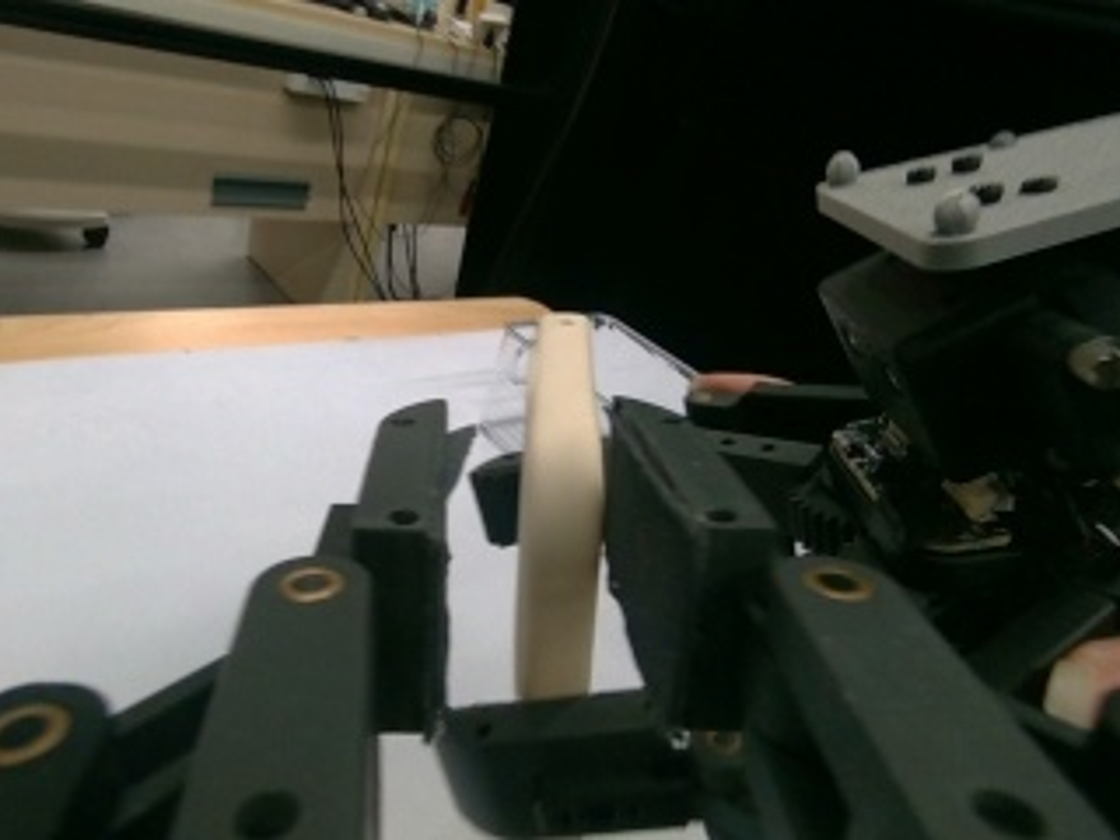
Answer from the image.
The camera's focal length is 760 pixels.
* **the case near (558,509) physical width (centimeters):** 1.2
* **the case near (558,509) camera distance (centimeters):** 10.7
